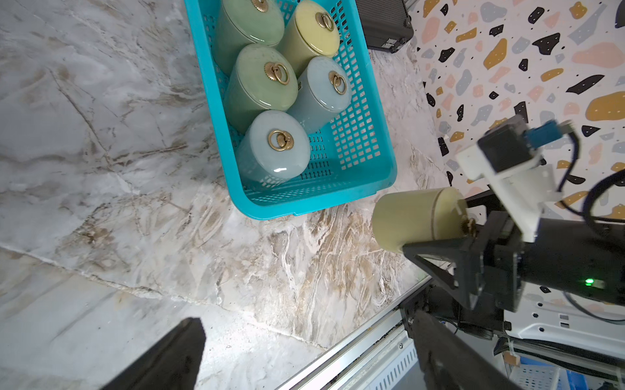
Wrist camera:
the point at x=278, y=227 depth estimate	13 in.
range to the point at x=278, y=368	12 in.
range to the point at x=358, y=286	16 in.
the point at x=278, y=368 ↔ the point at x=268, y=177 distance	10 in.
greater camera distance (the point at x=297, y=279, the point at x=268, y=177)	The point at x=297, y=279.
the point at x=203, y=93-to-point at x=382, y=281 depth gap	5 in.
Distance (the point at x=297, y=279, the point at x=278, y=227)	3 in.
